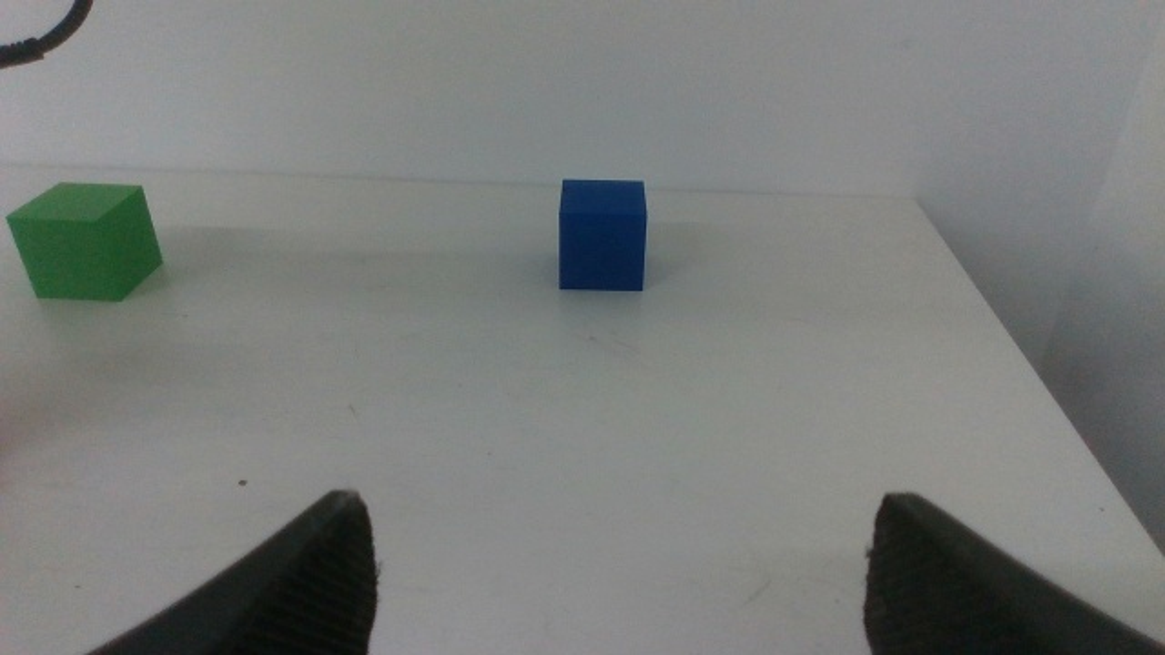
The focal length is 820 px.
Compute the depth of the green cube at pixel (82, 237) in camera coordinates. In cm, please. Round it. Just the number. -> 46
What does the blue cube at pixel (605, 231) measure across in cm? Round it. Just the number. -> 5
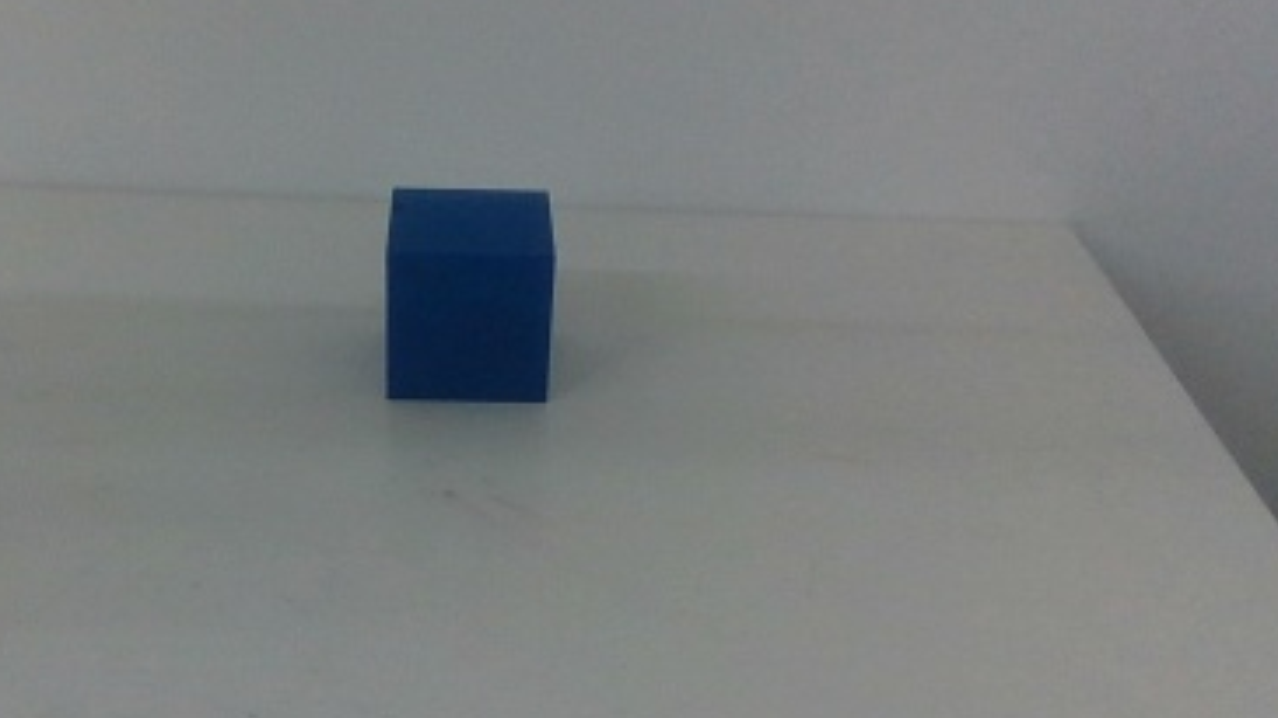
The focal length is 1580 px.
Compute the depth of the blue cube at pixel (467, 292) in camera coordinates. In cm, please. Round it. Just the number. -> 47
